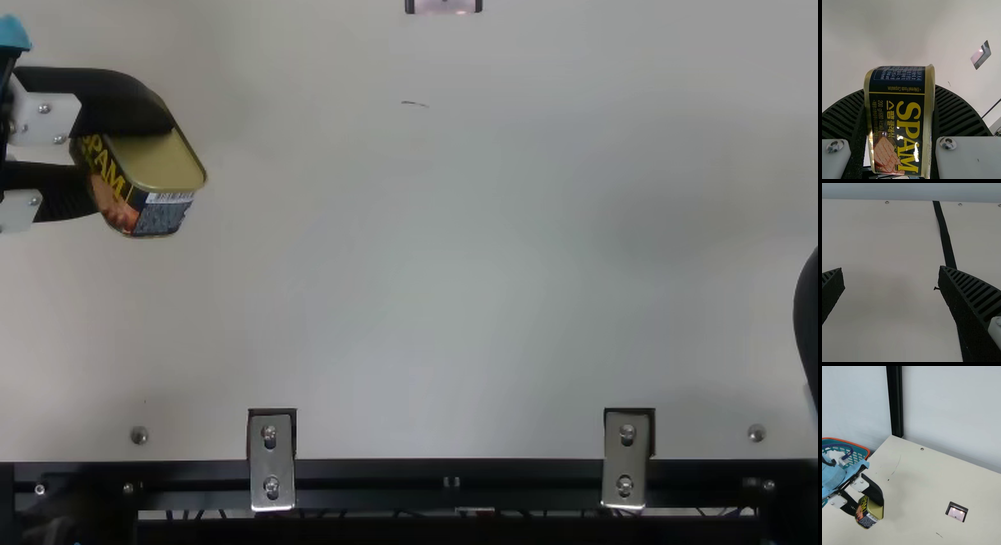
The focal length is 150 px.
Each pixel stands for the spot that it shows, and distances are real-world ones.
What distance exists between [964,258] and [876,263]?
21.9 centimetres

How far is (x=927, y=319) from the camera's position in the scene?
0.906ft

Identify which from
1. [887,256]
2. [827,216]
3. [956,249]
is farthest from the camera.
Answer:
[827,216]

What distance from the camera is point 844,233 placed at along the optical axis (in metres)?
0.403

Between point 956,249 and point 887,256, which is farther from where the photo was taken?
point 956,249

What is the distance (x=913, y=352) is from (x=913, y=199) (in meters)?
0.517

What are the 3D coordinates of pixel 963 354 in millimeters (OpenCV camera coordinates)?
(86, 135, 246)

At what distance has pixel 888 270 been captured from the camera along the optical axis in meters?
0.336

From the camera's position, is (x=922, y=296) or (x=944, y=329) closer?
(x=944, y=329)

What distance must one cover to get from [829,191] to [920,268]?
0.474 metres

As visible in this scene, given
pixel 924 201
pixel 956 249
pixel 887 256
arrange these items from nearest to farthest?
pixel 887 256, pixel 956 249, pixel 924 201

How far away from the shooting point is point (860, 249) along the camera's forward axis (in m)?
0.369

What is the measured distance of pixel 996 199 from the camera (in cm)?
57.0

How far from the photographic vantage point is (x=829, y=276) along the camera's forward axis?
3.95 inches

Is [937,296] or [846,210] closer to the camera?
[937,296]

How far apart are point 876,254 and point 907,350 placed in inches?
8.91

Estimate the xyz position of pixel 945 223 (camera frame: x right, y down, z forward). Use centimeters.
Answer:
(10.2, -15.1, 45.5)

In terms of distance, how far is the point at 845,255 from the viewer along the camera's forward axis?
354mm

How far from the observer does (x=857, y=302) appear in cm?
28.5

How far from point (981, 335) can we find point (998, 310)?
1.5 cm

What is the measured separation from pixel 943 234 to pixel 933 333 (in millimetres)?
271

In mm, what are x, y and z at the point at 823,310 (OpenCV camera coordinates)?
(-56, 24, 89)

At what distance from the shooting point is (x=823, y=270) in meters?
0.325
